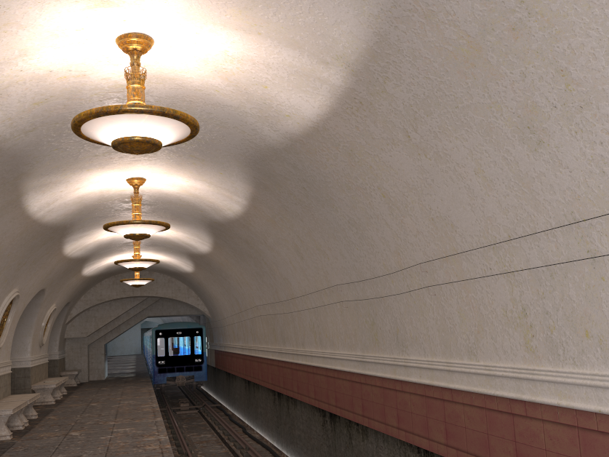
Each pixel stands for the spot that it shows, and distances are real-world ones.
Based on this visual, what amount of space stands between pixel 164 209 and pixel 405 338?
6560 millimetres

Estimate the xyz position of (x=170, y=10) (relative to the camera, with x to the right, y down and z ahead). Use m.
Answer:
(-1.00, -1.63, 4.82)

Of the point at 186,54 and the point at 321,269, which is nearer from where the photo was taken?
the point at 186,54

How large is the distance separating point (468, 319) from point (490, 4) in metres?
2.97

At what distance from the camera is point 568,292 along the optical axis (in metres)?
4.39

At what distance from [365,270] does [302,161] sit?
1.59 m

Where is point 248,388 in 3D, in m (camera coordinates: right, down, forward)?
(-1.57, 4.48, 17.90)

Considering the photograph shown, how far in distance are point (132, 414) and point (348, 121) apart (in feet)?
32.3

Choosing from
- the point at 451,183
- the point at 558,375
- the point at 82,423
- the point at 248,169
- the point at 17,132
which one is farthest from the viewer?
the point at 82,423

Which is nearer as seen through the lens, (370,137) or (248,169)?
(370,137)

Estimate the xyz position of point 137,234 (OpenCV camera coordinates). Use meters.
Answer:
(-2.50, 0.09, 9.57)

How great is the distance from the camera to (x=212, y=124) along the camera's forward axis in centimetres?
717

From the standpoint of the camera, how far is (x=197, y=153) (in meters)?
8.34

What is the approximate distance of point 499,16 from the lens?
365cm

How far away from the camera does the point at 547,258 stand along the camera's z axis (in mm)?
4515

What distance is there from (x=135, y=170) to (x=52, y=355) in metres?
14.9

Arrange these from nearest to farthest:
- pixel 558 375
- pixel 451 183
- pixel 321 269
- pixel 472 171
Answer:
pixel 558 375 < pixel 472 171 < pixel 451 183 < pixel 321 269

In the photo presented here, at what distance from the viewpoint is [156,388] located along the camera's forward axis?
2639 cm

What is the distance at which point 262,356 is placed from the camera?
1513 cm

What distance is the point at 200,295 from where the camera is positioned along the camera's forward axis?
23.2m

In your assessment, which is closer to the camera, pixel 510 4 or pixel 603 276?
pixel 510 4

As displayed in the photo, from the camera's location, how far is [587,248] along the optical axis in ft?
13.5

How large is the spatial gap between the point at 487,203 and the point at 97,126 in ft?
9.89
